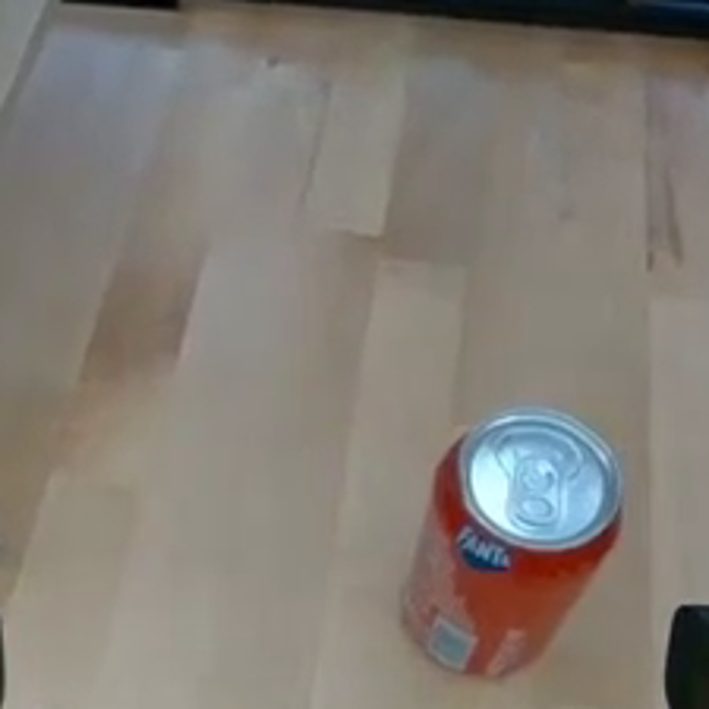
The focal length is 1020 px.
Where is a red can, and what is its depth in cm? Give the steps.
Position in the image: (518, 537)
Endpoints: (426, 520), (596, 565)
Size in the image = sqrt((596 - 426)^2 + (565 - 520)^2) = 176 px
Actual size ≈ 5.9 cm
Depth = focal length * actual size / size in the image = 1020 * 5.9 / 176 = 34.2 cm
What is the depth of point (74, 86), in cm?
62.5
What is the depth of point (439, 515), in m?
0.356
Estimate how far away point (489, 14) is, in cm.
63.4
